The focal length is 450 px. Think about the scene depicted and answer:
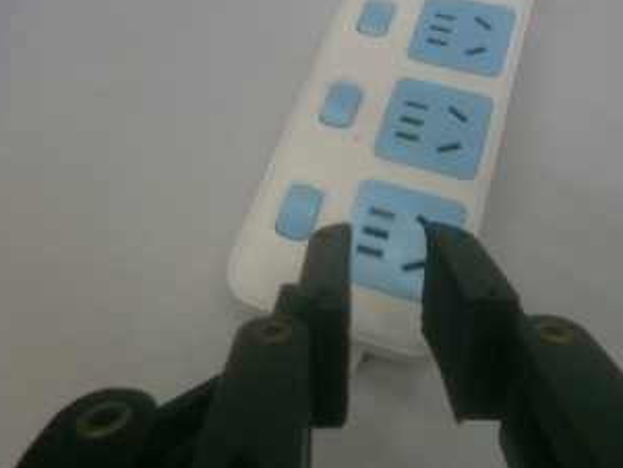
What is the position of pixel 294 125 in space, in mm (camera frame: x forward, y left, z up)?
(155, 5, 37)

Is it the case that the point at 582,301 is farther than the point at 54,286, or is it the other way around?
the point at 54,286

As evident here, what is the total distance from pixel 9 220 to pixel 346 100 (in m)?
0.142

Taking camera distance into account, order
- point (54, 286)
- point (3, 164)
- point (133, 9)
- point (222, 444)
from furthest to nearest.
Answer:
point (133, 9) → point (3, 164) → point (54, 286) → point (222, 444)

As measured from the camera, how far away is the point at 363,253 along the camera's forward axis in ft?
0.443

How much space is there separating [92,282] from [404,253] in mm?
117

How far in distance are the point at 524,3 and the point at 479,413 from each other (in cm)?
15.6

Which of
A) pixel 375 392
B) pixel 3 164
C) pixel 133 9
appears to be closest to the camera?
pixel 375 392

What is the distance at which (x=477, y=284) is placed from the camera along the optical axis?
2.90 inches

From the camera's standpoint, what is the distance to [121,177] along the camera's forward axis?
190 mm

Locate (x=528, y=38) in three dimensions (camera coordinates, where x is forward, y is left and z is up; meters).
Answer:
(0.193, -0.098, 0.088)

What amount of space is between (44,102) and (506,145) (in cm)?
20.0

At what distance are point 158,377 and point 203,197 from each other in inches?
2.69

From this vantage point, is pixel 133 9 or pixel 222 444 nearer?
pixel 222 444

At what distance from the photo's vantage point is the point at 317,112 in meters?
0.156

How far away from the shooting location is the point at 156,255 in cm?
17.5

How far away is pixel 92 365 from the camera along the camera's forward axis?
0.536 ft

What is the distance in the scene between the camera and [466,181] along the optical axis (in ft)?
0.456

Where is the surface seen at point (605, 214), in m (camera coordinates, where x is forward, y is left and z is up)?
(0.161, -0.111, 0.007)

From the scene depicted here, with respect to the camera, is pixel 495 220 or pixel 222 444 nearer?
pixel 222 444

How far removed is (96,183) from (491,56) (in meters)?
0.161

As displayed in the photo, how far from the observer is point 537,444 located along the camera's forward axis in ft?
0.196

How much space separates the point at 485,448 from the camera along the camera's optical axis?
139 mm
